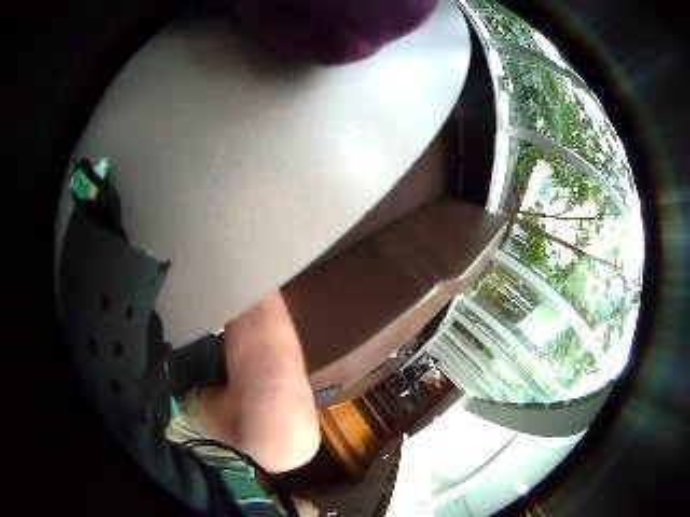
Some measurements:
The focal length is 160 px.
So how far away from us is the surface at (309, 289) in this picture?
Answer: 63.0 cm
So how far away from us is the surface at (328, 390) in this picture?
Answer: 57.0 cm
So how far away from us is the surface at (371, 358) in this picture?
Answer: 58.8 cm
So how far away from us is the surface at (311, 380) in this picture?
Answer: 40.2 cm
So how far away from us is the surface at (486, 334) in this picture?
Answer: 193.0 cm
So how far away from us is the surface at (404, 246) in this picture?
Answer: 70.0 cm
